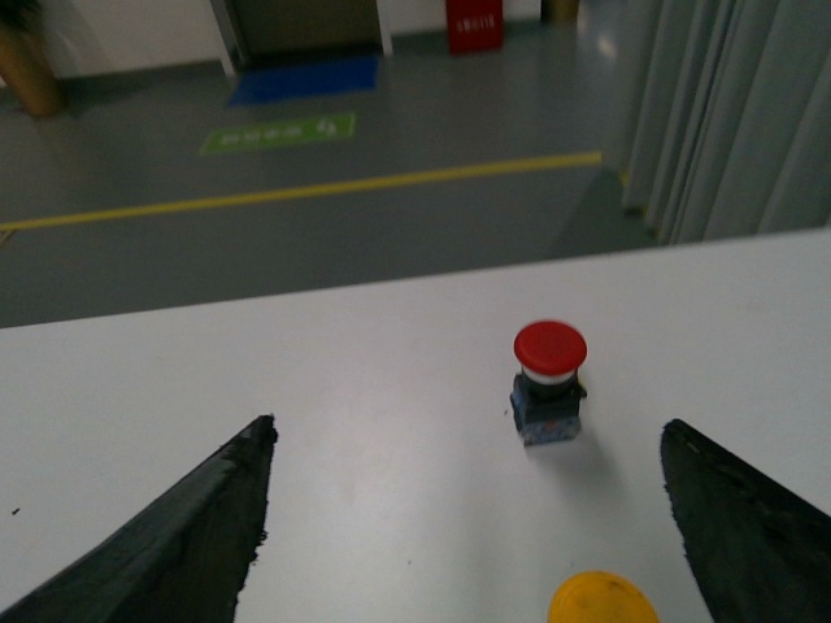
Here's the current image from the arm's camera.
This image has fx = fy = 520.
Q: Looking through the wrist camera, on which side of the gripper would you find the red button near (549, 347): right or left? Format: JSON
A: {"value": "right"}
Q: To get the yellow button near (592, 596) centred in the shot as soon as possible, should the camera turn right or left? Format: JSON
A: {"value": "right"}
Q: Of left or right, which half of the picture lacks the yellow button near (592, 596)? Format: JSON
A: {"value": "left"}
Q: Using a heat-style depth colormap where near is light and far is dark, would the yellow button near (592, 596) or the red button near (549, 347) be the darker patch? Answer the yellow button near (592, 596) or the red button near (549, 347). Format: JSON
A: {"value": "the red button"}
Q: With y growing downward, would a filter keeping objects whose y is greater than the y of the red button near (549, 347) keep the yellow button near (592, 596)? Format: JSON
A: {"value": "yes"}
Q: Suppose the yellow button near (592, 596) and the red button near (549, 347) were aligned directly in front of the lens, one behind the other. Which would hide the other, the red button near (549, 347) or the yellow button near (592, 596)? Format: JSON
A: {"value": "the yellow button"}
